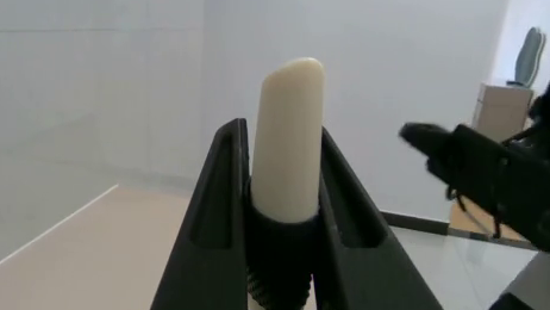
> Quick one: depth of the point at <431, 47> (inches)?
About 66.8 in.
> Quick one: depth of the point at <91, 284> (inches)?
About 25.6 in.
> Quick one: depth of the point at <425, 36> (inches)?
About 66.3 in.
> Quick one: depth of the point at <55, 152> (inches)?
About 31.2 in.
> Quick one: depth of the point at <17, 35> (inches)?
About 25.8 in.
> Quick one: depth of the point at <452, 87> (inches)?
About 68.6 in.
